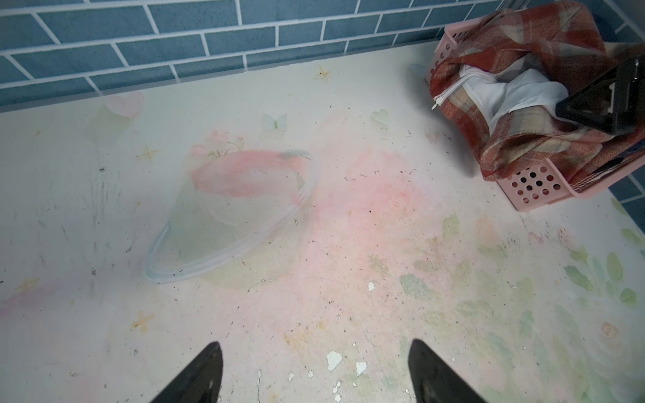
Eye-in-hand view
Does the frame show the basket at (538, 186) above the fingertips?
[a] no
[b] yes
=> b
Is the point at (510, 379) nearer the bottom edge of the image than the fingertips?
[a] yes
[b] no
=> a
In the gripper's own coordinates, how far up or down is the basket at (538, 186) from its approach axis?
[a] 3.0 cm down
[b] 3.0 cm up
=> a
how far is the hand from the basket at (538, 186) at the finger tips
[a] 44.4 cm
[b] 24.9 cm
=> a
